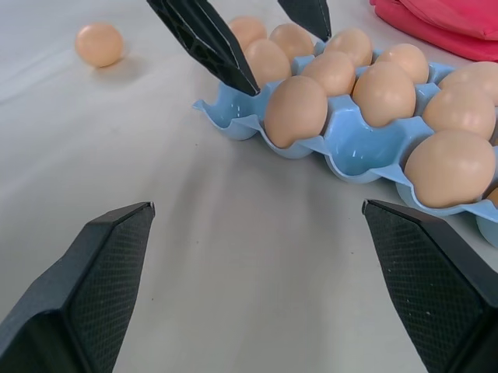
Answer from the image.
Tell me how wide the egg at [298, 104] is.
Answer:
4.3 cm
